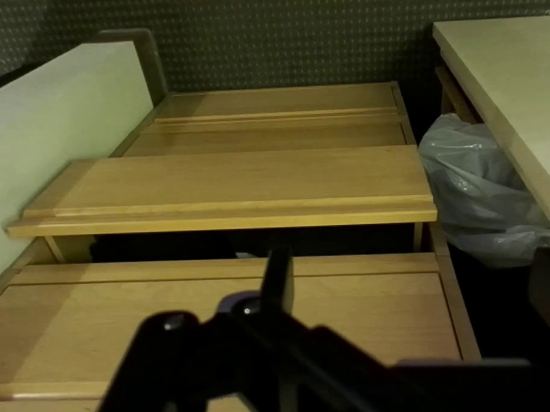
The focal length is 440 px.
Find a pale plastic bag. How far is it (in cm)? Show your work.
Location: (497, 227)
Opposite edges: (430, 127), (521, 265)
Size in the image = √((521 - 430)² + (265 - 127)²) = 165 px
Physical size ≈ 29.3 cm
Distance from the camera = focal length · physical size / size in the image = 440 · 29.3 / 165 = 78.1 cm
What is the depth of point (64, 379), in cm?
48.9
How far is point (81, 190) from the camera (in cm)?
69.3
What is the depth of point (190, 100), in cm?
118.7
